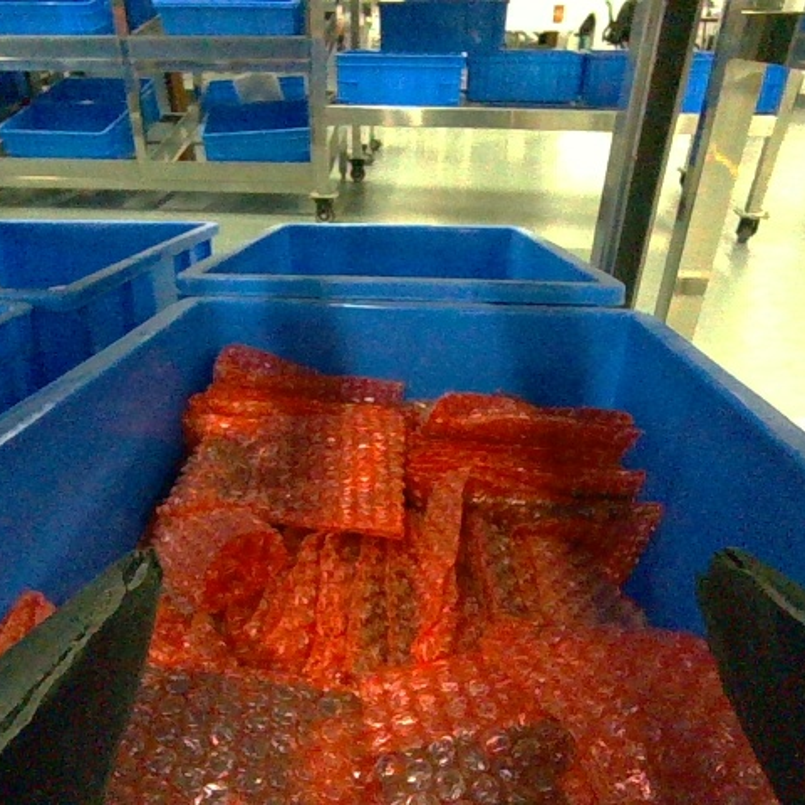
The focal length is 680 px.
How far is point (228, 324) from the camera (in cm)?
51.9
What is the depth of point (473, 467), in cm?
40.8
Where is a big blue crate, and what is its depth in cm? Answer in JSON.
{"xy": [327, 247], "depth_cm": 94.8}
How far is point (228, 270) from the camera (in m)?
0.64
